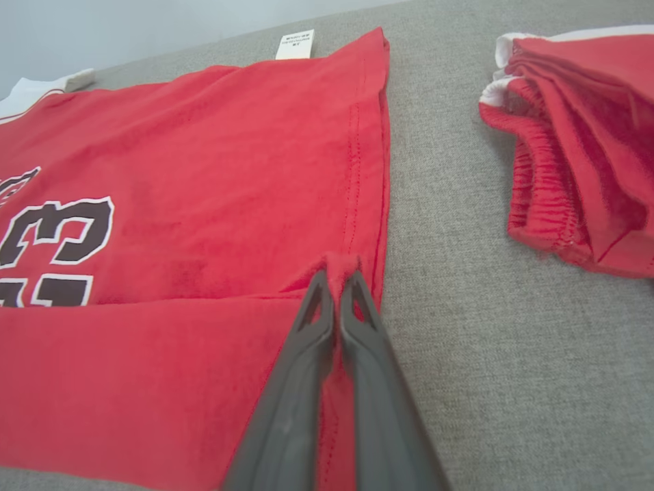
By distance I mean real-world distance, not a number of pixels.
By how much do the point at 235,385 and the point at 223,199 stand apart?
0.105 meters

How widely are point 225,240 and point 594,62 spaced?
17.6 cm

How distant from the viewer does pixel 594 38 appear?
16.0 centimetres

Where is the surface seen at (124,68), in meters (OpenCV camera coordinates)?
(-0.190, -0.165, 0.331)

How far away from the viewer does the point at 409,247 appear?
148 millimetres

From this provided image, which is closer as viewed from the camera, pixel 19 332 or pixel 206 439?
pixel 206 439

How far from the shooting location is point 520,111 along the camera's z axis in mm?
157

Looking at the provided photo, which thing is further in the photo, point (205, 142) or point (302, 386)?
point (205, 142)

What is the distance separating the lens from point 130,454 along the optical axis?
0.377 ft

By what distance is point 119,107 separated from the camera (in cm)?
25.8

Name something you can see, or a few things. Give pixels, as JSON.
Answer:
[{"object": "pinched cloth", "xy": [340, 262]}]

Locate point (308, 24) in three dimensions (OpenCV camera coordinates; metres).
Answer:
(-0.016, -0.191, 0.304)

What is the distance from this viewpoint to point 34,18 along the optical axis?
448 millimetres

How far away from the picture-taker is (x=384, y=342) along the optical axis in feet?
0.247

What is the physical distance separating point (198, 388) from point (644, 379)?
0.522 feet

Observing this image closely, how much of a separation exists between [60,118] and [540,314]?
34.2 cm

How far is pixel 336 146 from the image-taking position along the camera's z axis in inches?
7.27
